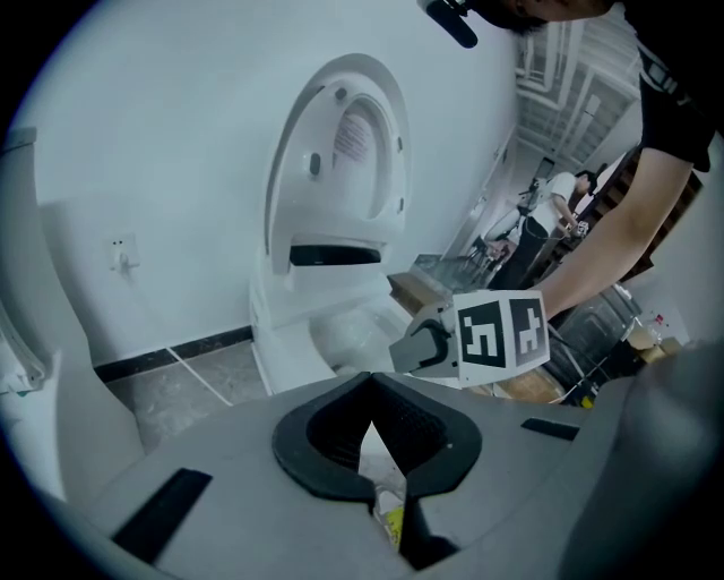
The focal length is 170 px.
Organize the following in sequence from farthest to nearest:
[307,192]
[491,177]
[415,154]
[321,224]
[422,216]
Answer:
1. [491,177]
2. [422,216]
3. [415,154]
4. [321,224]
5. [307,192]

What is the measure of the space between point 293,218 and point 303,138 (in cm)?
13.6

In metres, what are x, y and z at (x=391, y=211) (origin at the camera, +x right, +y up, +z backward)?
(0.074, 0.218, -0.458)

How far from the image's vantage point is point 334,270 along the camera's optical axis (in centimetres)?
38.9

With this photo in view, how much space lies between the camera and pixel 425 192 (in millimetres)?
934

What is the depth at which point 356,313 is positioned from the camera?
1.862ft

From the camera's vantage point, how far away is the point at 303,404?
0.223 ft

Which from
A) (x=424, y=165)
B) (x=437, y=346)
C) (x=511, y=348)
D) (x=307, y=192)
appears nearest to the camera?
(x=511, y=348)

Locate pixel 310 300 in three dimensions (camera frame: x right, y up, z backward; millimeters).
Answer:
(-119, -27, -358)

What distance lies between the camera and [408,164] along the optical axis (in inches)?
17.73

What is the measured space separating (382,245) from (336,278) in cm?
20.6

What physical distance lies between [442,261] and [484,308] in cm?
225.8

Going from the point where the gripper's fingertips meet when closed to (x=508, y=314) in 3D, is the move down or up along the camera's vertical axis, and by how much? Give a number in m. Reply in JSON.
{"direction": "up", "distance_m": 0.034}

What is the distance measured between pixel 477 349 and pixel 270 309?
32.0 cm

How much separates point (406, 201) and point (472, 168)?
1.319 m

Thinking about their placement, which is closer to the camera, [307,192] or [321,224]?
[307,192]

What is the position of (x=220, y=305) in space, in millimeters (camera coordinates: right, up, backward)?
(-477, -56, -461)

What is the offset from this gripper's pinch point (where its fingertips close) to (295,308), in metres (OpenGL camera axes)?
(-0.148, 0.013, -0.218)

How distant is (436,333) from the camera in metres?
0.221

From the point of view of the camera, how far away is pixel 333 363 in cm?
53.1

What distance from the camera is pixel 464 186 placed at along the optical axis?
4.200 ft

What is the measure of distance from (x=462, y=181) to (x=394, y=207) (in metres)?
1.231

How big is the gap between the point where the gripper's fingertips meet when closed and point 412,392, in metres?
0.033

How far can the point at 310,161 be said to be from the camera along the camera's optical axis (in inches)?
9.27

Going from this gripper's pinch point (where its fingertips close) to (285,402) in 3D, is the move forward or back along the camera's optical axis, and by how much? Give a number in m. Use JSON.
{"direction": "back", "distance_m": 0.041}

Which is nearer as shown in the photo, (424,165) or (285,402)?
(285,402)

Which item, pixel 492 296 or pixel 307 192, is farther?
pixel 307 192
